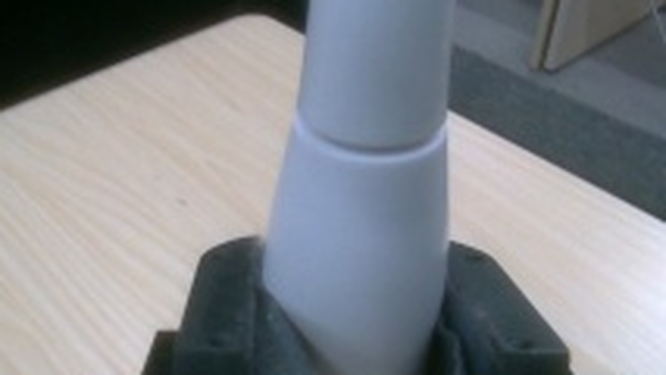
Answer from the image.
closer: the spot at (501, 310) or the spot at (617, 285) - the spot at (501, 310)
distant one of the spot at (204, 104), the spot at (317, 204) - the spot at (204, 104)
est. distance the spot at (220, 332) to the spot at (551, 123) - 167.3 cm
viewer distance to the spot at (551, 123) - 165.6 cm
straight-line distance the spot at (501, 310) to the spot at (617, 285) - 33.1 cm
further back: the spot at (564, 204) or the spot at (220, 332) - the spot at (564, 204)
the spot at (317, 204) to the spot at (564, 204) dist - 38.0 cm
